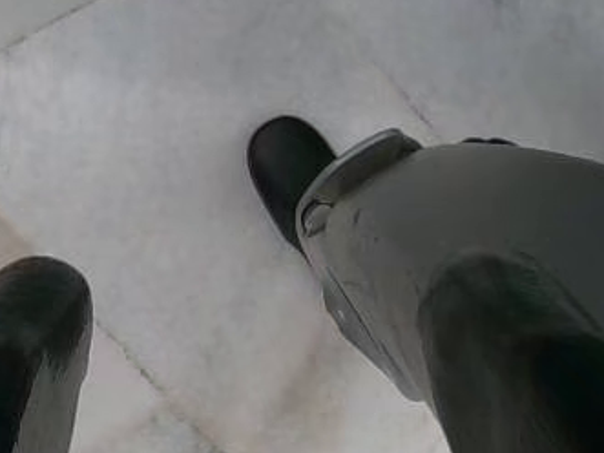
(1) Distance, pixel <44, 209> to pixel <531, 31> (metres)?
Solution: Around 0.41 metres, point to point.
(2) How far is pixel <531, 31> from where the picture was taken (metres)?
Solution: 0.61 metres or so.
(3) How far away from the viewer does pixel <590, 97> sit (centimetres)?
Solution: Depth: 62 centimetres.
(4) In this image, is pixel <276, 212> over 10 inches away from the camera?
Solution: yes
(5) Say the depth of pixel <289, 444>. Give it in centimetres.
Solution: Pixel <289, 444> sits about 62 centimetres away.
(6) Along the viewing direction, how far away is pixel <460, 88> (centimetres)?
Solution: Maybe 61 centimetres.
